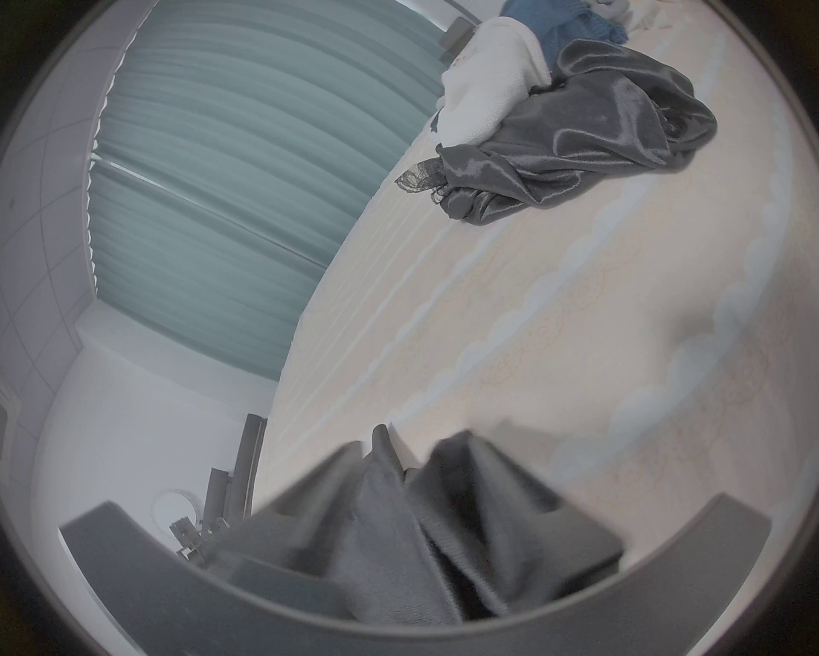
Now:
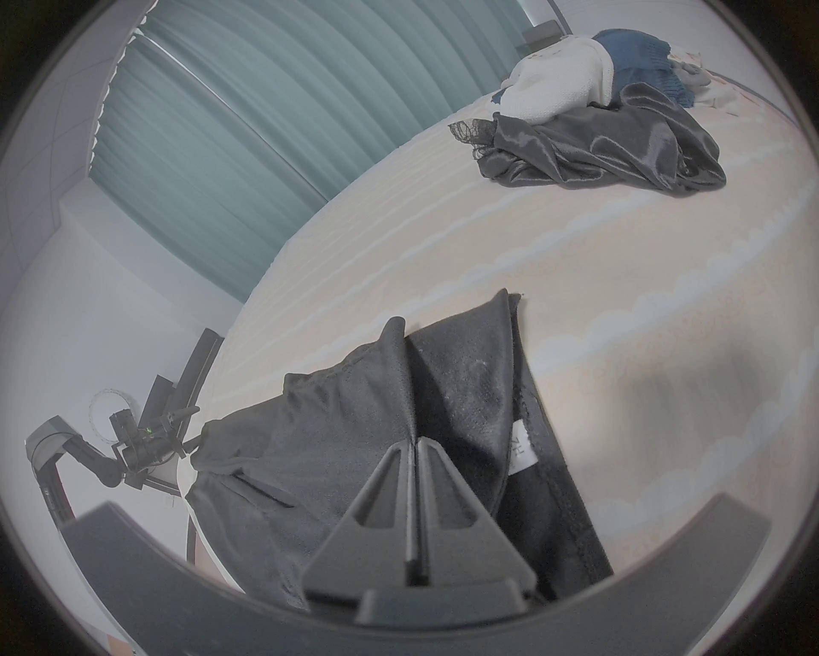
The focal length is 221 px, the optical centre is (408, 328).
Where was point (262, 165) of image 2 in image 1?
[255, 252]
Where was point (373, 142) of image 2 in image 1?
[349, 200]
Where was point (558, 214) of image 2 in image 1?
[545, 250]
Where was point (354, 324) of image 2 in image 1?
[369, 423]
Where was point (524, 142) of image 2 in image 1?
[477, 171]
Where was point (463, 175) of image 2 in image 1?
[434, 220]
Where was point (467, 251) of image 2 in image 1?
[457, 325]
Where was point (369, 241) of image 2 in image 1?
[364, 318]
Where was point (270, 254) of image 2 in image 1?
[288, 331]
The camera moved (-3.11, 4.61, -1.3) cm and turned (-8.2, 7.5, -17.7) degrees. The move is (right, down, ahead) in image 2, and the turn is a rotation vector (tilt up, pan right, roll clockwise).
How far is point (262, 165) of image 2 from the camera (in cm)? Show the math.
In image 1: (255, 252)
Lens distortion: too large to triangulate
Depth ≈ 110.2 cm
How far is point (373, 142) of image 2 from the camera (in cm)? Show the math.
In image 1: (349, 200)
Lens distortion: too large to triangulate
Depth ≈ 108.4 cm
